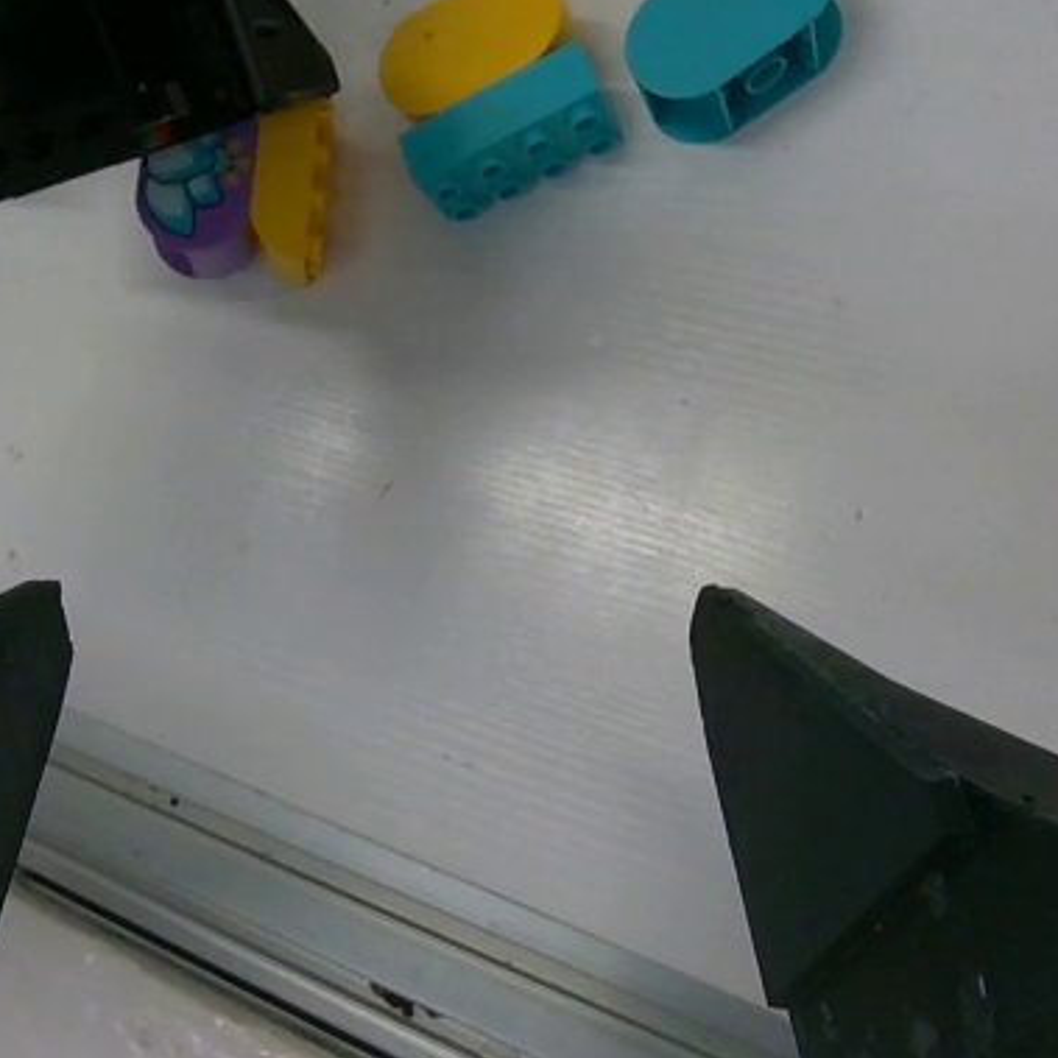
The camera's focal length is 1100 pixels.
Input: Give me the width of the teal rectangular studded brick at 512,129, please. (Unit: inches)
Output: 1.3
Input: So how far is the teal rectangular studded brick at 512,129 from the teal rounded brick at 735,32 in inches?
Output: 2.7
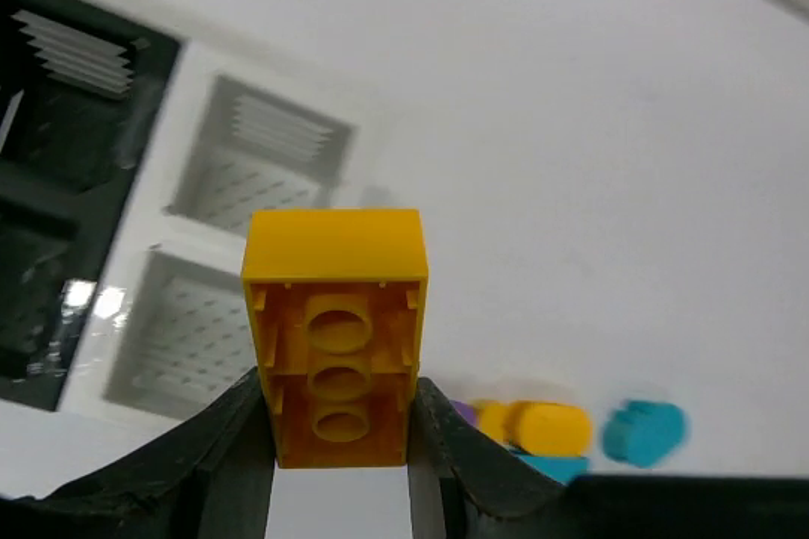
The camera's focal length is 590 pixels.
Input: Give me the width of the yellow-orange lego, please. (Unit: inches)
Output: 1.2
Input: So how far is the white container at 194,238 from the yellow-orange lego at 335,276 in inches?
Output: 7.8
